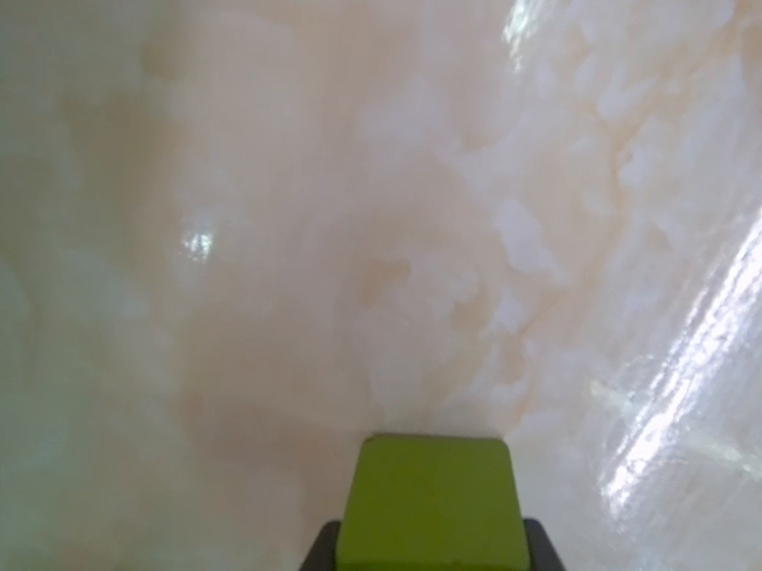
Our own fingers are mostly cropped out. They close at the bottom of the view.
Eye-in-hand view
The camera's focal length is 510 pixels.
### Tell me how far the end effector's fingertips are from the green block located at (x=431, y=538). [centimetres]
about 1.8 centimetres

